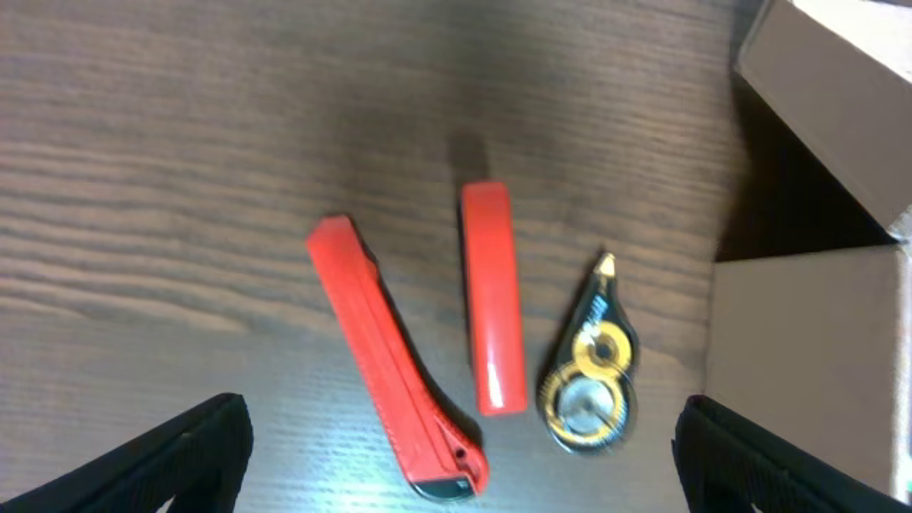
Still short of the red utility knife at pixel <442, 460> after the jaws advance 5 cm straight ahead? True or false?
=> True
Compute the up-down displacement of the red utility knife at pixel <442, 460> from the gripper's pointing axis in the gripper's own frame.
=> Down: 10.6 cm
Give the horizontal offset in the image from the fingertips to the red utility knife at pixel <442, 460>.
=> Left: 0.7 cm
